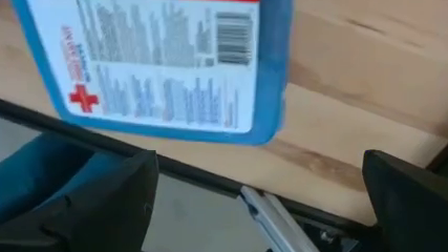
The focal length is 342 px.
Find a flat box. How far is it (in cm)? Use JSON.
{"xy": [150, 23], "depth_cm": 15.9}
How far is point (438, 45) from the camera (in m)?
0.186
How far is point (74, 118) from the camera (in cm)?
20.2
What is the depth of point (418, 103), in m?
0.208
